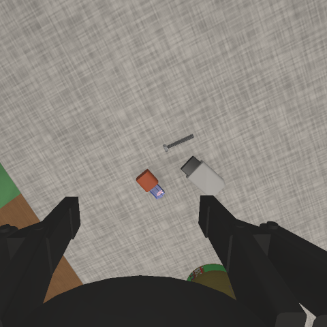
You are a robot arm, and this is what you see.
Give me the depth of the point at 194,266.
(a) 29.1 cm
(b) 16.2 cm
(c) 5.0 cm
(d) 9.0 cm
(a)
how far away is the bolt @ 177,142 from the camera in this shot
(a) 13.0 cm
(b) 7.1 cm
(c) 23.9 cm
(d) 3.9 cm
(c)
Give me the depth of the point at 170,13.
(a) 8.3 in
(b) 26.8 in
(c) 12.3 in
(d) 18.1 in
(a)
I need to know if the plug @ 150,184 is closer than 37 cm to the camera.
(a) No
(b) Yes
(b)
